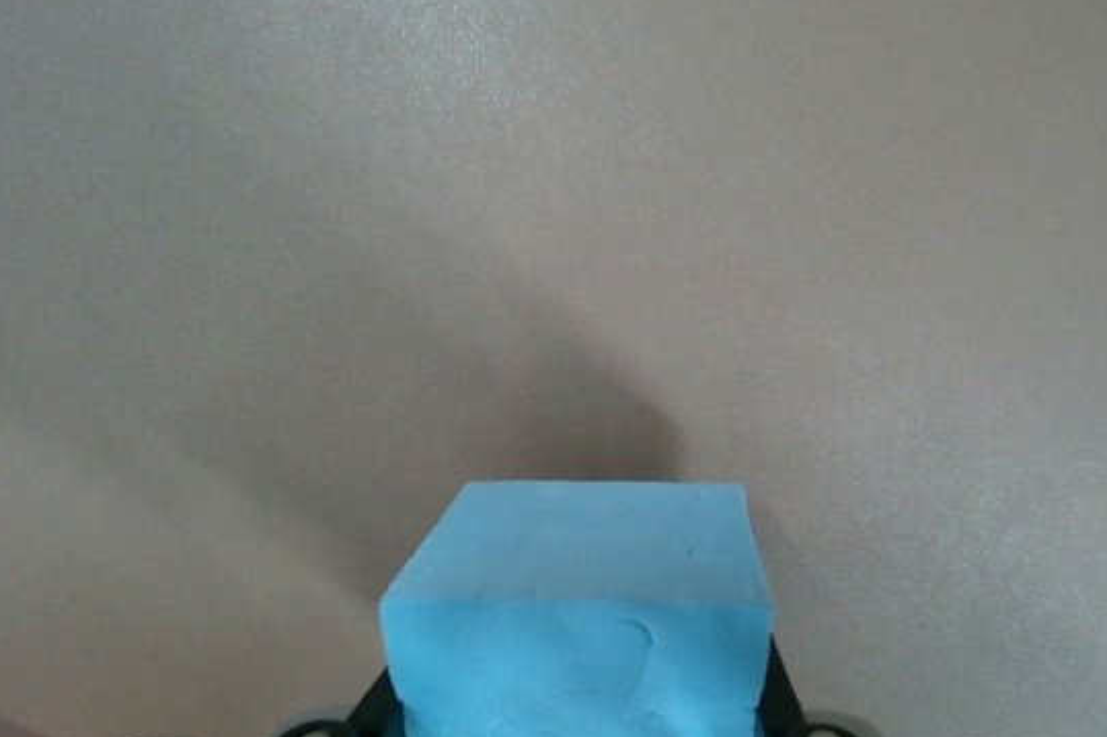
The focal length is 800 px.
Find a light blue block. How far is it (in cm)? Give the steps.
Position in the image: (578, 627)
Edge pixels: (395, 680), (762, 680)
Size in pixels = 762 - 395 = 367 px
True size ~ 5.7 cm
Depth = focal length * true size / size in pixels = 800 * 5.7 / 367 = 12.4 cm
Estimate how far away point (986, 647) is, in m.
0.211
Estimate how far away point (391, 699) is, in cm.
12.8
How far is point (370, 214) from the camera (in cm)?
19.2
